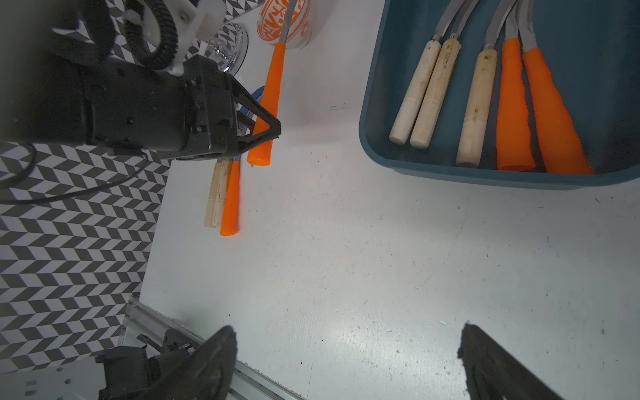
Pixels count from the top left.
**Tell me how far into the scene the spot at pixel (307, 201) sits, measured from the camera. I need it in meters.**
0.360 m

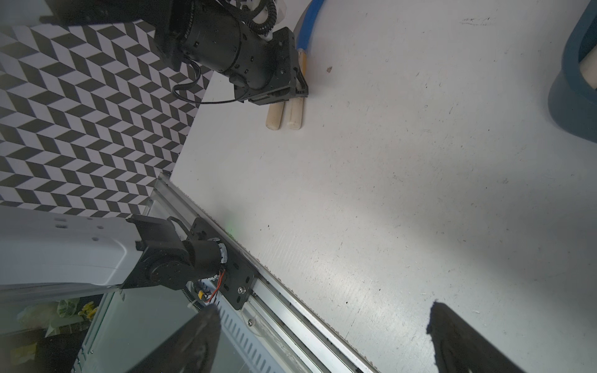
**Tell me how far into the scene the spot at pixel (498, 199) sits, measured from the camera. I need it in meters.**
0.225 m

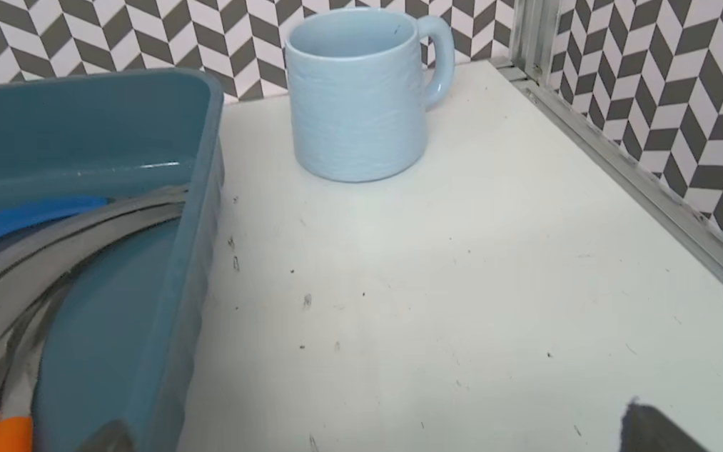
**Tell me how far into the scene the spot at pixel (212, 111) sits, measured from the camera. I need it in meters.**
0.248 m

